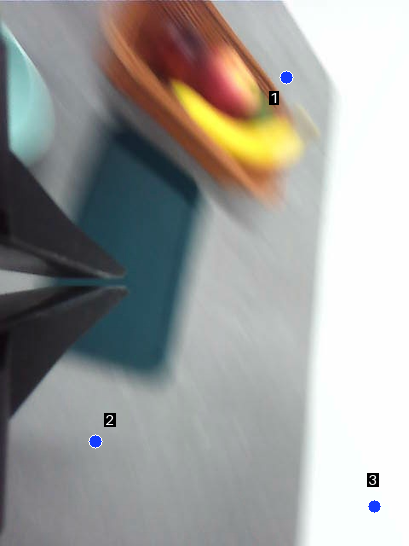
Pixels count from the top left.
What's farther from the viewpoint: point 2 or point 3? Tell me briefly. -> Farther: point 3
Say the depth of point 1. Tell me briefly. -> Close to 29.5 inches.
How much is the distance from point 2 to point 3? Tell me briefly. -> Estimated: 17.3 inches.
